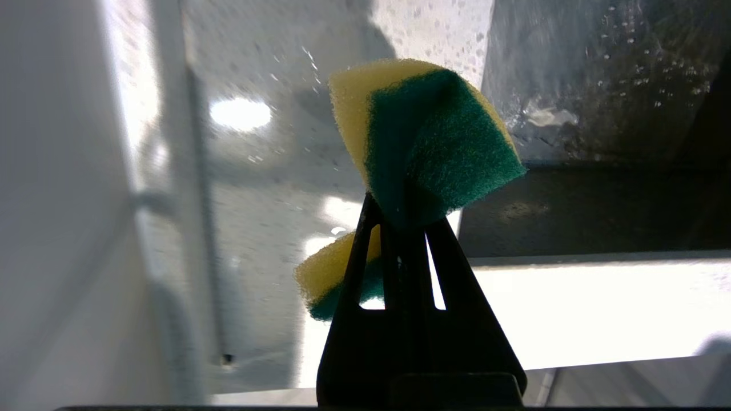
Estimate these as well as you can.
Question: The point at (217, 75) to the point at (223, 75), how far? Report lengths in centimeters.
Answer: 0.3 cm

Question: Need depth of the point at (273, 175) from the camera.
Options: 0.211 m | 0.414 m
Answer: 0.211 m

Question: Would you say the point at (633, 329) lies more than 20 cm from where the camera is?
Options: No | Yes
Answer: Yes

